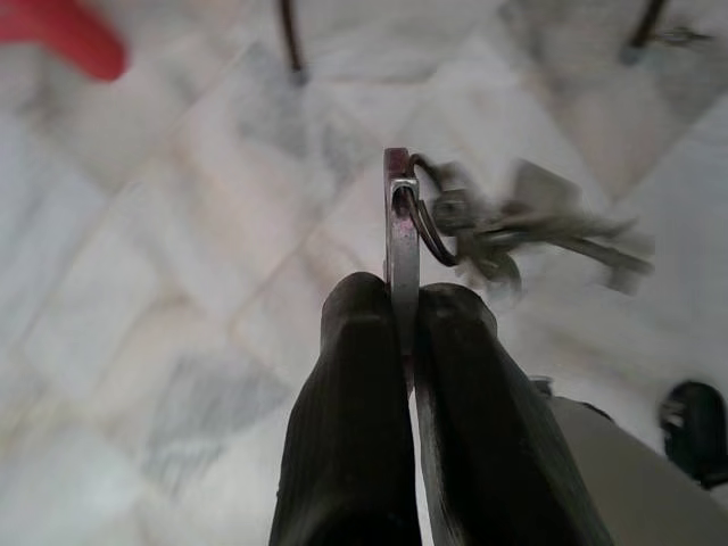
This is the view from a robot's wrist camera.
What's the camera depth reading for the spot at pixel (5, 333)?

726 millimeters

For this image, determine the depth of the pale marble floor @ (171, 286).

691 millimeters

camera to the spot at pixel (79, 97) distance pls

796 millimeters

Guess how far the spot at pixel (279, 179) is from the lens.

678 millimeters

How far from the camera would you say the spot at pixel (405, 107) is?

662 millimeters

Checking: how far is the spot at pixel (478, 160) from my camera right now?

647 millimeters

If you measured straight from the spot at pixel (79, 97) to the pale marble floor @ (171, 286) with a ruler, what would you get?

402 millimeters

